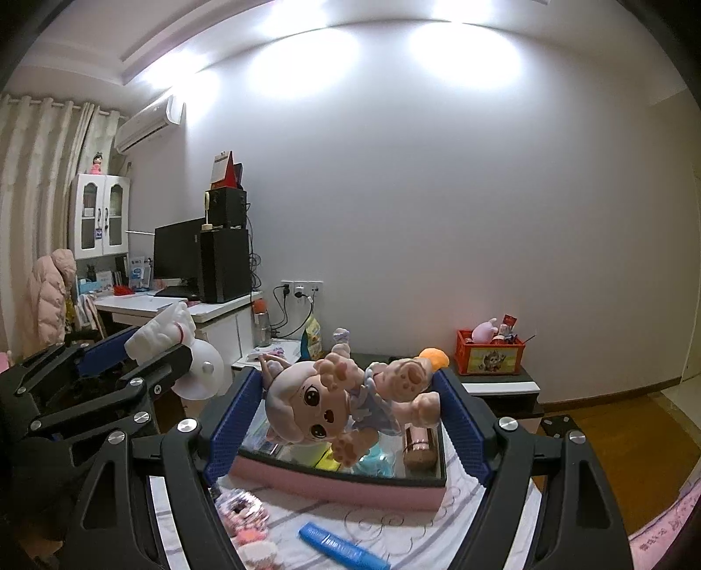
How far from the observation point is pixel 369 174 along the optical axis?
4.185ft

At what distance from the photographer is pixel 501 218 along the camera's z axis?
1171 mm

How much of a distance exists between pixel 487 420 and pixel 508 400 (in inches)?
47.21

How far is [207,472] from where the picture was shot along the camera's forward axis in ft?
0.190

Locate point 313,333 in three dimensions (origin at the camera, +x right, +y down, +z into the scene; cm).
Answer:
(-15.9, 16.7, 135.4)

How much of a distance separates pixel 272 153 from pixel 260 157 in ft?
0.260

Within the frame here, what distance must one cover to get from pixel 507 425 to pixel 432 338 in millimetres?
1374

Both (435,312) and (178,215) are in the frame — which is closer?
(435,312)

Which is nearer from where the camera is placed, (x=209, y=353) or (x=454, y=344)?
(x=209, y=353)

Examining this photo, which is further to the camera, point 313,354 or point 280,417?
point 313,354

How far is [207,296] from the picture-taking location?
123.0 cm

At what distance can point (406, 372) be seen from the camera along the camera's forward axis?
0.090 metres

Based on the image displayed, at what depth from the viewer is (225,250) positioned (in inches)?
48.61

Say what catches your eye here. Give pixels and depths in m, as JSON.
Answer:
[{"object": "doll", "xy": [338, 406], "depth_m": 0.096}, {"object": "pink-sided storage box", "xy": [351, 485], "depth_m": 0.242}]

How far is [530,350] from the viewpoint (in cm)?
125.4

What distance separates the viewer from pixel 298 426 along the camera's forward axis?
96 millimetres

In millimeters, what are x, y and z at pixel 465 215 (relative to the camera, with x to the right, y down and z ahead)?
(604, -429, 1213)

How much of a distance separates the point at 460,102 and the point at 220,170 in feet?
4.403
